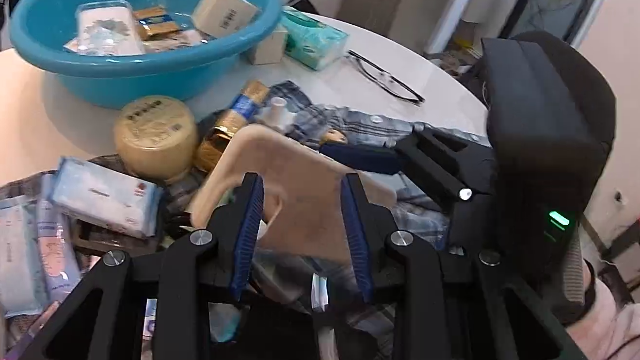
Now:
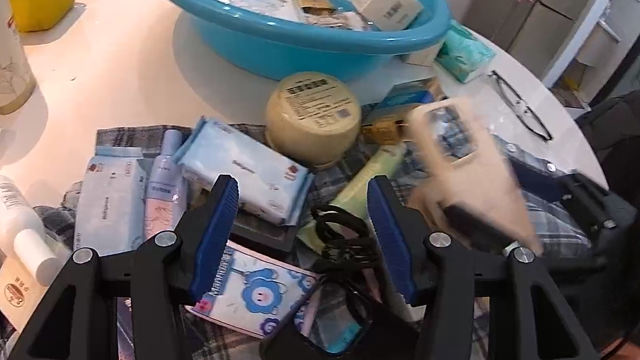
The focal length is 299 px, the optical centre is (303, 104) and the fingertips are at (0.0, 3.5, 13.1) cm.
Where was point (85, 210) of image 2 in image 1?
out of view
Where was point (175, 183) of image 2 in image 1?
[56, 219]
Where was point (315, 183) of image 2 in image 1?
[169, 194]
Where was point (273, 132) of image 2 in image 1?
[123, 157]
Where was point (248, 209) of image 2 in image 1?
[114, 229]
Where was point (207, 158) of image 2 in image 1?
[71, 192]
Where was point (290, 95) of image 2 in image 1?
[129, 121]
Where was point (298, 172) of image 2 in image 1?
[146, 188]
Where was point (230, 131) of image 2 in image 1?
[84, 164]
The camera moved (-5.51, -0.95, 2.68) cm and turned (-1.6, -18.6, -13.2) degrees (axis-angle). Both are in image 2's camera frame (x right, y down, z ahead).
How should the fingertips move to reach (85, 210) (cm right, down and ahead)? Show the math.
Match in image 1: out of view, so can't triangulate
Depth by eye: about 14.0 cm
Right of the camera: about -13.6 cm
Down from the camera: about 6.6 cm
From the fingertips = (right, down, depth) - fingertips = (-13.6, 6.6, 14.0) - (0.0, 3.5, 13.1) = (-13.6, 3.1, 0.9) cm
If I closed now, would that point be between the fingertips? no
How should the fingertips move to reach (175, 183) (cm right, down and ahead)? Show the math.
Match in image 1: (56, 219)
Lens distortion: too large to triangulate
Depth by eye: about 18.5 cm
Right of the camera: about -8.7 cm
Down from the camera: about 5.4 cm
From the fingertips = (right, down, depth) - fingertips = (-8.7, 5.4, 18.5) - (0.0, 3.5, 13.1) = (-8.7, 1.9, 5.4) cm
If I closed now, would that point be between the fingertips? no
